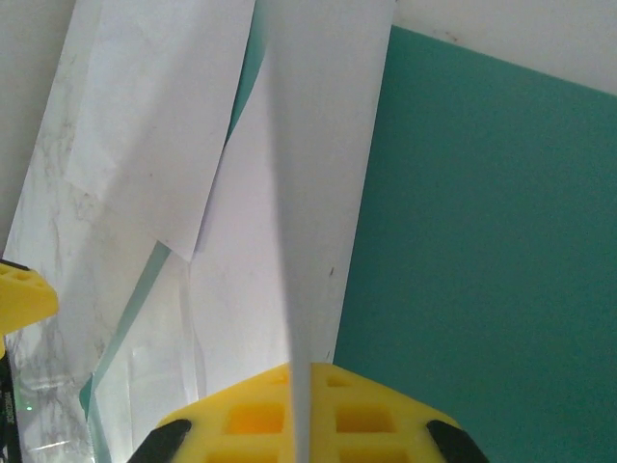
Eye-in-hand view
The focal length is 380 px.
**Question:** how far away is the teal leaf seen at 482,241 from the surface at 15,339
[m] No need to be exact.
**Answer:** 0.57m

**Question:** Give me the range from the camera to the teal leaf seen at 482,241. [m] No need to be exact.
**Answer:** 0.11m

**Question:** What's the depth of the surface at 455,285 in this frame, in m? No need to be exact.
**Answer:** 0.11m

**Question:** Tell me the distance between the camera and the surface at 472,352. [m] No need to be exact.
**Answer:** 0.11m

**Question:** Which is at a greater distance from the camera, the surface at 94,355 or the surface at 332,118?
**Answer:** the surface at 94,355

